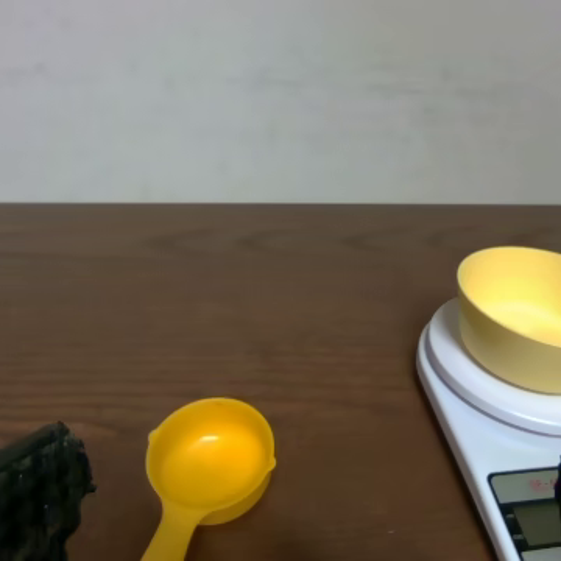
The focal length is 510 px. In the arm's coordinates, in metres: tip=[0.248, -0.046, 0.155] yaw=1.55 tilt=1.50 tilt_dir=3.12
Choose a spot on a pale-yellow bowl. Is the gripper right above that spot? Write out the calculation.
Pale-yellow bowl: pixel (553, 320)
Where the gripper would land: below the image
Gap right in the image ~ 0.174 m
Gap up in the image ~ 0.239 m
Image right, in the arm's axes = (cos(yaw), sin(yaw)) = (cos(1.55), sin(1.55)) = (0.021, 1.000)
Image up, in the arm's axes = (-sin(yaw), cos(yaw)) = (-1.000, 0.021)
Move = gap right * image right + gap up * image up = 0.174 * (0.021, 1.000) + 0.239 * (-1.000, 0.021) = (-0.235, 0.179) m
New position = tip + move = (0.248, -0.046) + (-0.235, 0.179) = (0.013, 0.133) m
Distance to move = sqrt((-0.235)**2 + 0.179**2) = 0.295 m
Lined up (within 0.02 m)? 0.295 >= 0.02, so no
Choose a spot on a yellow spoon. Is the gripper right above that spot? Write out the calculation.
Yellow spoon: pixel (211, 446)
Where the gripper would land: below the image
Gap right in the image ~ -0.054 m
Gap up in the image ~ 0.133 m
Image right, in the arm's axes = (cos(yaw), sin(yaw)) = (cos(1.55), sin(1.55)) = (0.021, 1.000)
Image up, in the arm's axes = (-sin(yaw), cos(yaw)) = (-1.000, 0.021)
Move = gap right * image right + gap up * image up = -0.054 * (0.021, 1.000) + 0.133 * (-1.000, 0.021) = (-0.134, -0.051) m
New position = tip + move = (0.248, -0.046) + (-0.134, -0.051) = (0.114, -0.097) m
Distance to move = sqrt((-0.134)**2 + (-0.051)**2) = 0.143 m
Lined up (within 0.02 m)? 0.143 >= 0.02, so no
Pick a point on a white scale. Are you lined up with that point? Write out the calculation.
White scale: pixel (505, 423)
Where the gripper would land: below the image
Gap right in the image ~ 0.118 m
Gap up in the image ~ 0.152 m
Image right, in the arm's axes = (cos(yaw), sin(yaw)) = (cos(1.55), sin(1.55)) = (0.021, 1.000)
Image up, in the arm's axes = (-sin(yaw), cos(yaw)) = (-1.000, 0.021)
Move = gap right * image right + gap up * image up = 0.118 * (0.021, 1.000) + 0.152 * (-1.000, 0.021) = (-0.150, 0.121) m
New position = tip + move = (0.248, -0.046) + (-0.150, 0.121) = (0.098, 0.075) m
Distance to move = sqrt((-0.150)**2 + 0.121**2) = 0.193 m
Lined up (within 0.02 m)? 0.193 >= 0.02, so no
